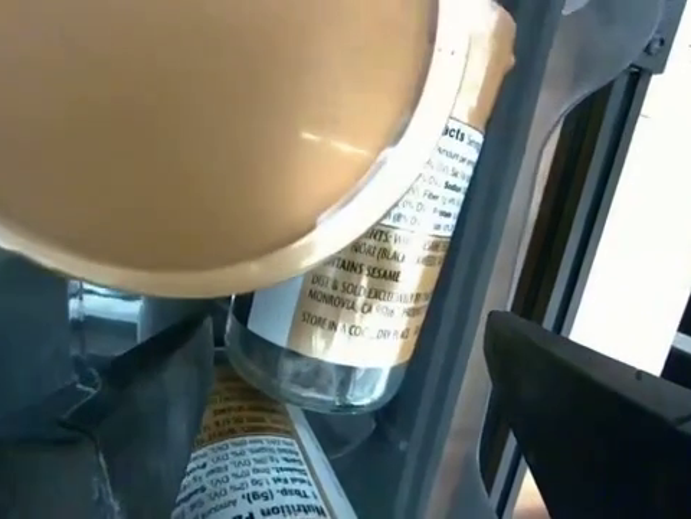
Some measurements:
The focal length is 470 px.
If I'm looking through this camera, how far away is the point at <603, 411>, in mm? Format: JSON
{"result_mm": 73}
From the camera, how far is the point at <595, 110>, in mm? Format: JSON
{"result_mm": 206}
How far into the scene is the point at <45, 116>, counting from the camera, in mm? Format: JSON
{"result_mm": 62}
